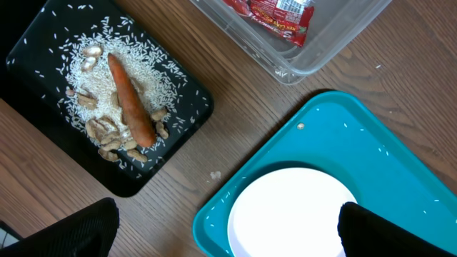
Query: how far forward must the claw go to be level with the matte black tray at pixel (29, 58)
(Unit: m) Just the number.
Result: 0.255
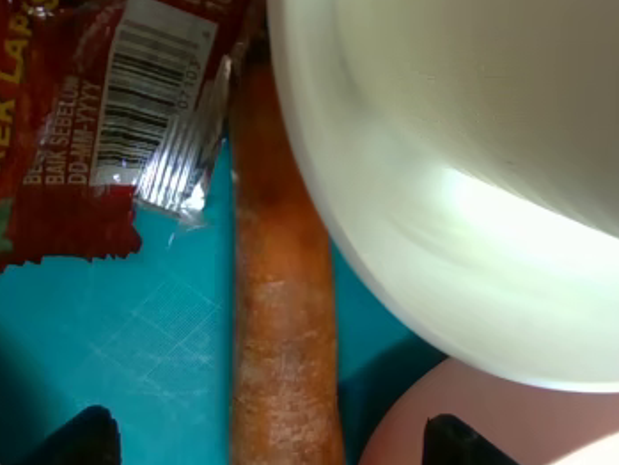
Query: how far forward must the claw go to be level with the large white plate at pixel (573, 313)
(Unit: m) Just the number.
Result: 0.007
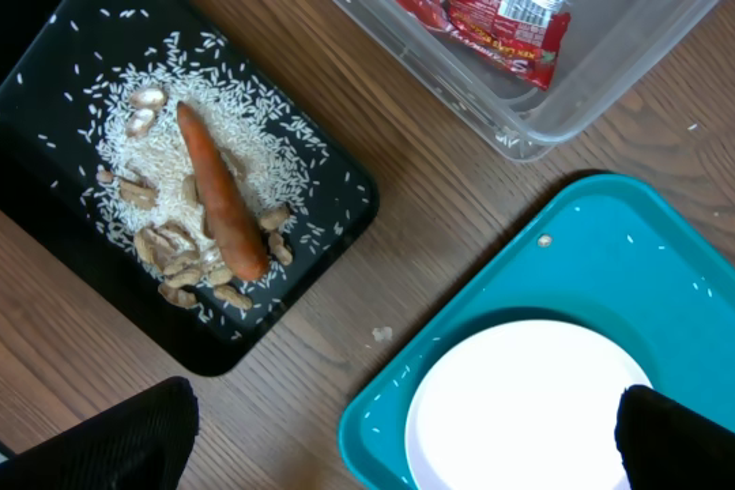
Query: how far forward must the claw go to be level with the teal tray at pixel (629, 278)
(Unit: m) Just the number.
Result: 0.205
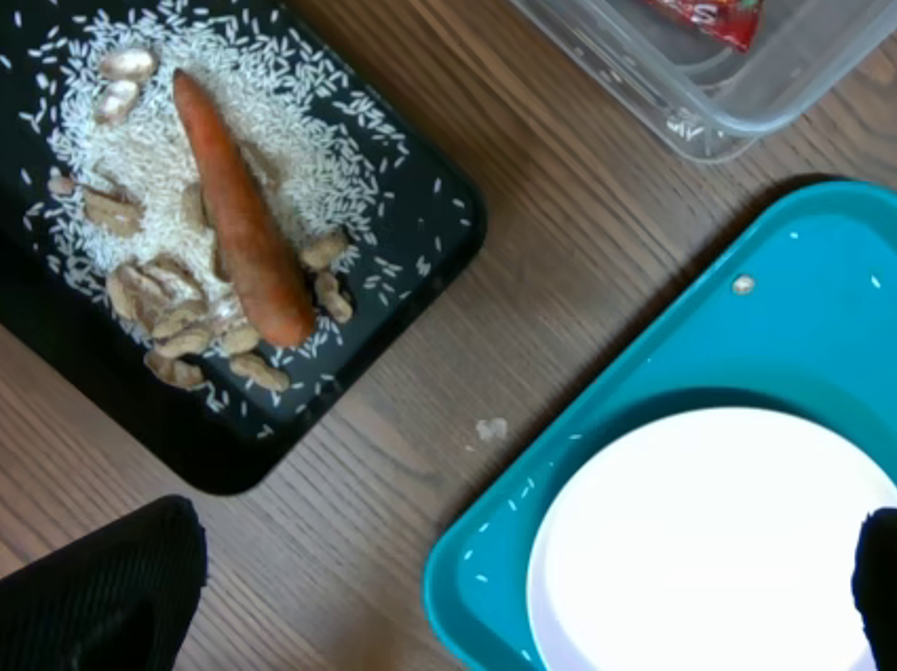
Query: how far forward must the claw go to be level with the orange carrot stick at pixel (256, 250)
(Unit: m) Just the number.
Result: 0.207
